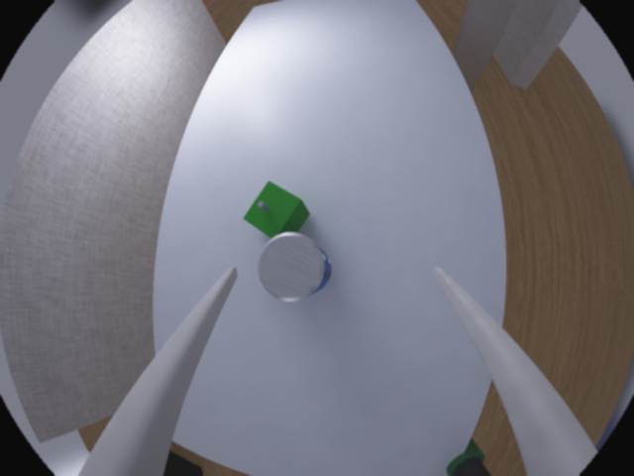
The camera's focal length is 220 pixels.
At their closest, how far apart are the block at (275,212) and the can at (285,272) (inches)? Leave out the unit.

0.3

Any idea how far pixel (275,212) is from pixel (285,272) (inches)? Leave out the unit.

3.6

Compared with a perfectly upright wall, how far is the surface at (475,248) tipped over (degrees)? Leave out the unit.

90

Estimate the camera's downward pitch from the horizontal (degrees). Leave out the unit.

78

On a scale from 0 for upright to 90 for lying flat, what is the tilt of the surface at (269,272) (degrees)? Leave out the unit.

90

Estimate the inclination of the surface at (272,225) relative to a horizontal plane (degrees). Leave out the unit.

0

